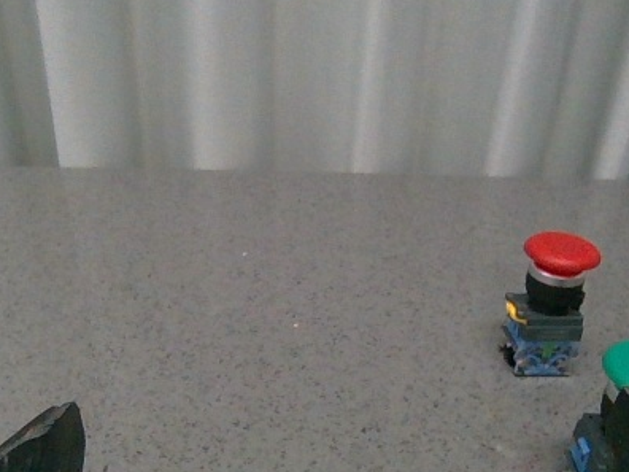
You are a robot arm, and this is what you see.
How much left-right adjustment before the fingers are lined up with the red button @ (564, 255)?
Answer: Right: 140 mm
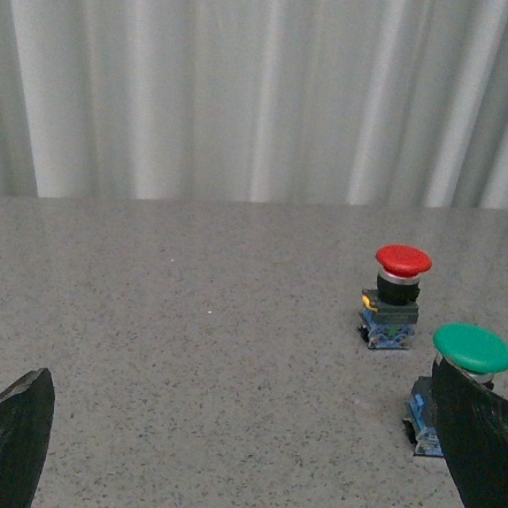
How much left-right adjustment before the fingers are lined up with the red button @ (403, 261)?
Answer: Right: 142 mm
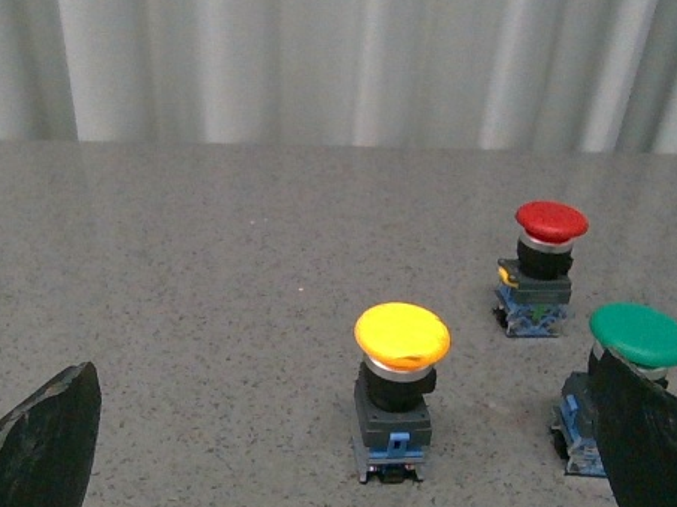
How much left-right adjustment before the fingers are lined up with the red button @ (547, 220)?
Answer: Right: 138 mm
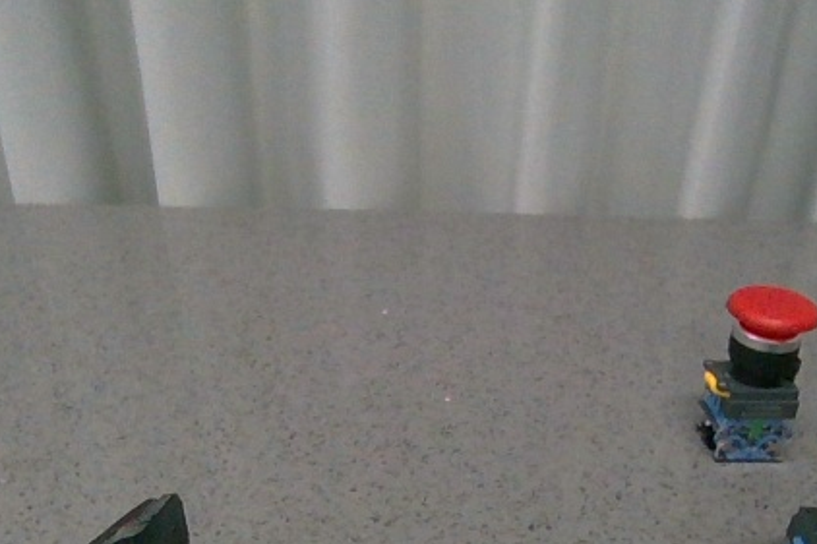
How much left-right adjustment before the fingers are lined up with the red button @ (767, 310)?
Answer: Right: 138 mm
